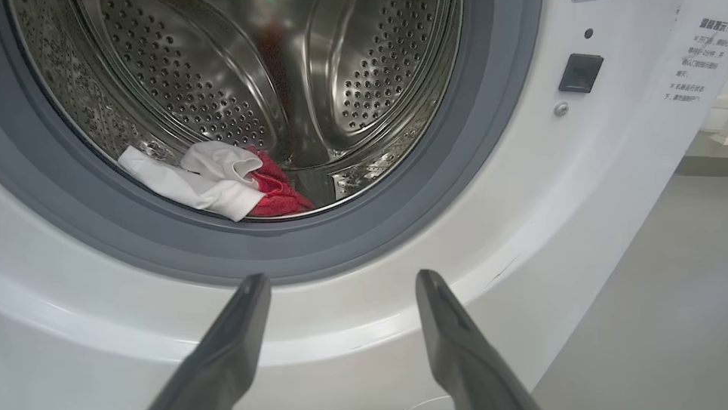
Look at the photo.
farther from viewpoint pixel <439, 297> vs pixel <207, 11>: Pixel <207, 11>
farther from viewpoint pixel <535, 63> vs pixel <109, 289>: Pixel <109, 289>
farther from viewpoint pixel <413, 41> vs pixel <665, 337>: Pixel <665, 337>
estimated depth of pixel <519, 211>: 282 mm
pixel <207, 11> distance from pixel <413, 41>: 284 mm
